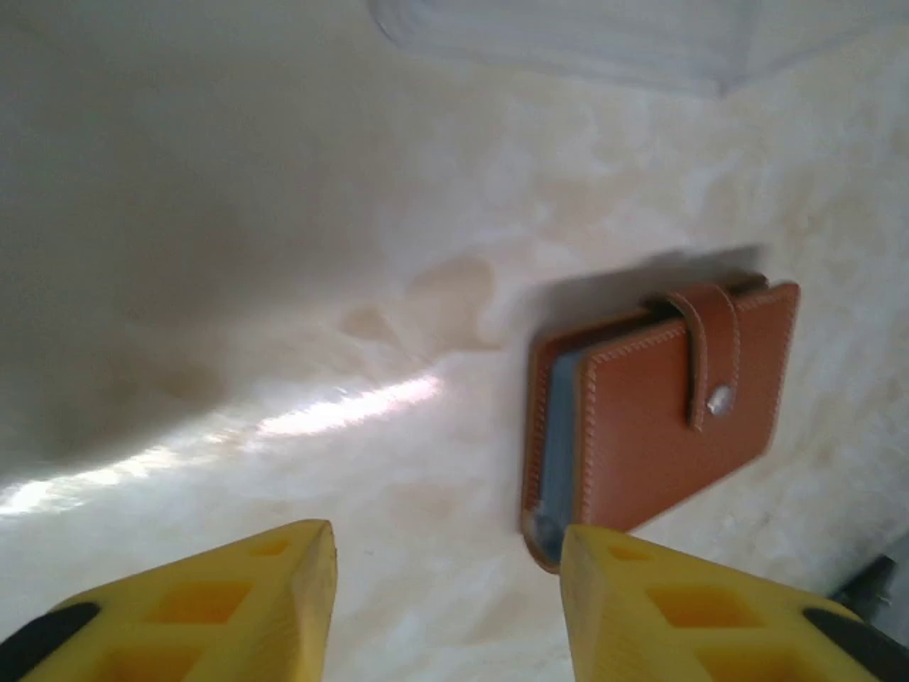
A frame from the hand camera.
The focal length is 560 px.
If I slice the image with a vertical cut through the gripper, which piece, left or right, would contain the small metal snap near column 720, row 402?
Right.
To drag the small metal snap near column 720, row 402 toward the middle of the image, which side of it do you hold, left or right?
Left.
